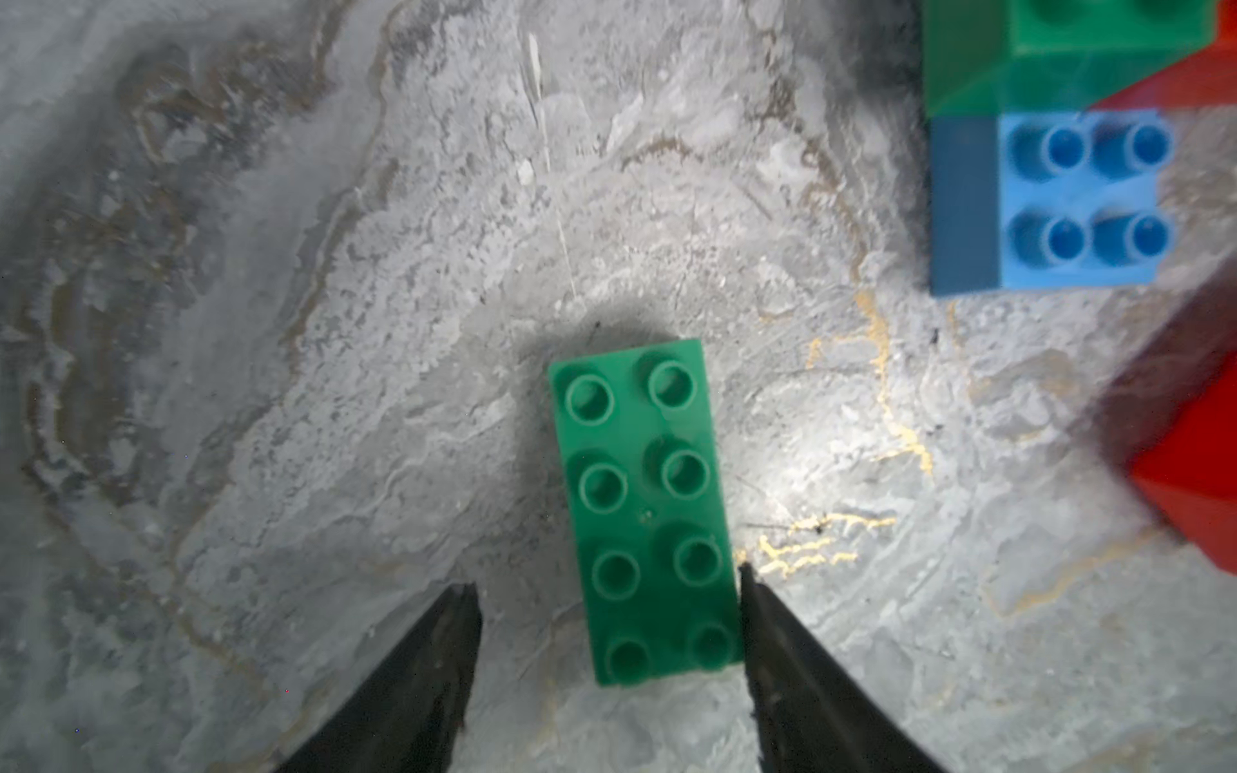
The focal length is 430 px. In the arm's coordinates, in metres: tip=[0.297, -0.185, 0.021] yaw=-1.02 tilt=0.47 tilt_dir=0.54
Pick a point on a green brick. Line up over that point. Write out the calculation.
Green brick: at (633, 420)
Where the gripper would land: (608, 610)
Gap right in the picture ≈ 0.005 m
Gap up in the picture ≈ 0.040 m
Picture right, in the arm's axes = (cos(yaw), sin(yaw)) = (cos(-1.02), sin(-1.02)) = (0.523, -0.852)
Picture up, in the arm's axes = (-sin(yaw), cos(yaw)) = (0.852, 0.523)
Move = gap right * picture right + gap up * picture up = 0.005 * (0.523, -0.852) + 0.040 * (0.852, 0.523) = (0.037, 0.017) m
Target = tip + move = (0.297, -0.185) + (0.037, 0.017) = (0.334, -0.168) m
Length of the move = sqrt(0.037^2 + 0.017^2) = 0.041 m
Lined up before moving (within 0.02 m)? 0.041 >= 0.02, so no
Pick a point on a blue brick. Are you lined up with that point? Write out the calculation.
Blue brick: at (1045, 216)
Where the gripper would land: (608, 610)
Gap right in the picture ≈ 0.088 m
Gap up in the picture ≈ 0.077 m
Picture right, in the arm's axes = (cos(yaw), sin(yaw)) = (cos(-1.02), sin(-1.02)) = (0.523, -0.852)
Picture up, in the arm's axes = (-sin(yaw), cos(yaw)) = (0.852, 0.523)
Move = gap right * picture right + gap up * picture up = 0.088 * (0.523, -0.852) + 0.077 * (0.852, 0.523) = (0.112, -0.035) m
Target = tip + move = (0.297, -0.185) + (0.112, -0.035) = (0.409, -0.220) m
Length of the move = sqrt(0.112^2 + (-0.035)^2) = 0.117 m
Lined up (within 0.02 m)? 0.117 >= 0.02, so no
